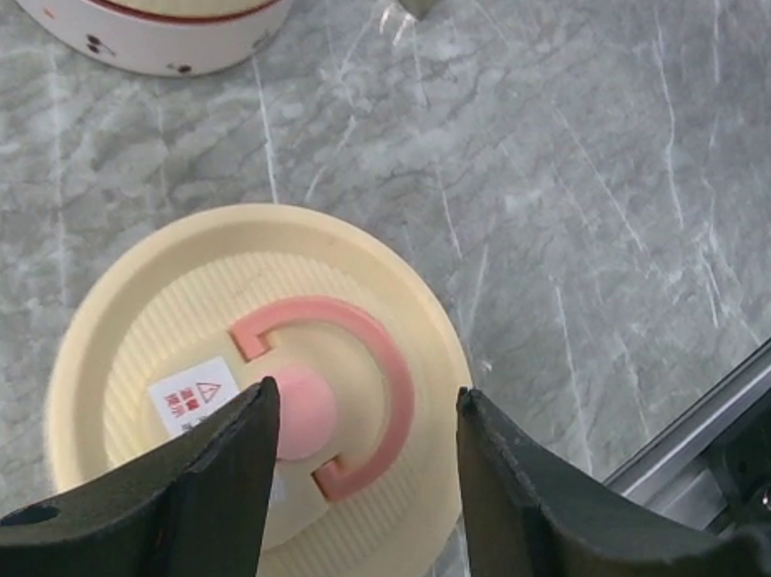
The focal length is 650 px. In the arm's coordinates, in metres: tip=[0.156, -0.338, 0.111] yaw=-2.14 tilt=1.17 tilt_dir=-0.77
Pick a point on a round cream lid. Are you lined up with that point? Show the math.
Round cream lid: at (241, 294)
Spot straight below the gripper: (322, 412)
Gap right in the picture ≈ -0.022 m
Gap up in the picture ≈ 0.034 m
Picture right, in the arm's axes = (cos(yaw), sin(yaw)) = (cos(-2.14), sin(-2.14)) = (-0.539, -0.842)
Picture up, in the arm's axes = (-sin(yaw), cos(yaw)) = (0.842, -0.539)
Move = gap right · picture right + gap up · picture up = -0.022 · (-0.539, -0.842) + 0.034 · (0.842, -0.539) = (0.040, 0.000) m
Goal = tip + move = (0.156, -0.338) + (0.040, 0.000) = (0.196, -0.338) m
Length of the move = √(0.040² + 0.000²) = 0.040 m
Lined up (within 0.02 m)? 0.040 ≥ 0.02, so no
